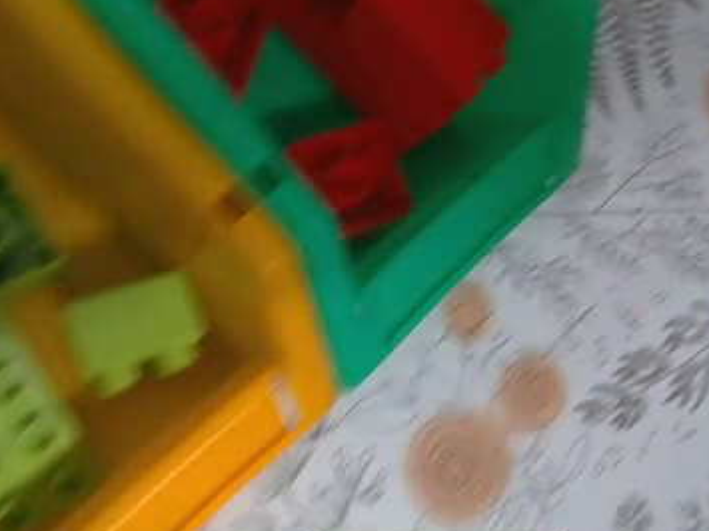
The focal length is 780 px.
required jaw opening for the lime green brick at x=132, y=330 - 3 cm.
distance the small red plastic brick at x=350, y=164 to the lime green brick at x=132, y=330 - 9 cm.
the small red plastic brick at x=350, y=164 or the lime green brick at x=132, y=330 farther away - The small red plastic brick.
